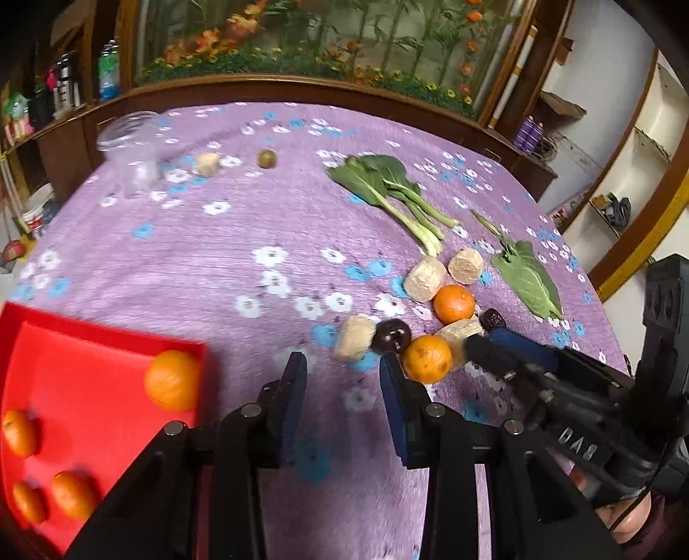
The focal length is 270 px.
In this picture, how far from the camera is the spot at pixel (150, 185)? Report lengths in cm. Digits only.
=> 23.3
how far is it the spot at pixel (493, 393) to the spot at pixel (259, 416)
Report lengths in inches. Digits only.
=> 7.4
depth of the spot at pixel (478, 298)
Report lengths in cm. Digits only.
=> 23.8
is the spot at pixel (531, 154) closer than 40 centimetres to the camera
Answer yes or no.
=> no
